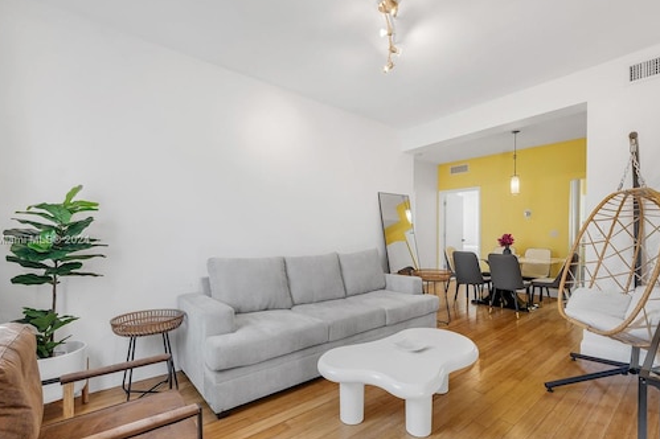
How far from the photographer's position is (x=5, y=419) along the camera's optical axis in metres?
0.93

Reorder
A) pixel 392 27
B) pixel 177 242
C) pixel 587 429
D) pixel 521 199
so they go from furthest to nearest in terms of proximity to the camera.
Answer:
pixel 521 199 > pixel 177 242 > pixel 392 27 > pixel 587 429

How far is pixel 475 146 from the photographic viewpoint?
5491 millimetres

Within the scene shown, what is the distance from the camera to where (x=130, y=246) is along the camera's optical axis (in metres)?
2.63

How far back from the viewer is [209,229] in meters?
3.05

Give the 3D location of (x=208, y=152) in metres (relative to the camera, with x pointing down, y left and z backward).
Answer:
(-0.61, 1.13, -3.06)

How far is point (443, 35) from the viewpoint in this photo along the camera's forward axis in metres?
2.54

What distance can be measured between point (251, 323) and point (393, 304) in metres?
1.36

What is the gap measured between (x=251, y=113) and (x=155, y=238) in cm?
155

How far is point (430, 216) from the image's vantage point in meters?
6.78

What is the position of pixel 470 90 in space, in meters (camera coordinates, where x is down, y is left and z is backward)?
(-1.39, -1.55, -3.49)

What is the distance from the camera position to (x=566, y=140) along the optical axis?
16.8ft

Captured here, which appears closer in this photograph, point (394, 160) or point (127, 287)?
point (127, 287)

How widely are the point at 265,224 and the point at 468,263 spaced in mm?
2968

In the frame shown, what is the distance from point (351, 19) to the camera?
7.86 feet

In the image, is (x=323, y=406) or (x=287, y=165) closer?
(x=323, y=406)

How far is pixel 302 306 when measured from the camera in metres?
3.02

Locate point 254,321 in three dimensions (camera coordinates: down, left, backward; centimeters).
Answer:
(82, 59, -247)

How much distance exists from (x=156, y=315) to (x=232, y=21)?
92.0 inches

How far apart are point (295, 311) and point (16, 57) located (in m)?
2.69

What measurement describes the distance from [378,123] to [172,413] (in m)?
4.26

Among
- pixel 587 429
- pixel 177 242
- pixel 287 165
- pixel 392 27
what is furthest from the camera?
pixel 287 165

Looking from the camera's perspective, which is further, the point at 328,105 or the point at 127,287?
the point at 328,105
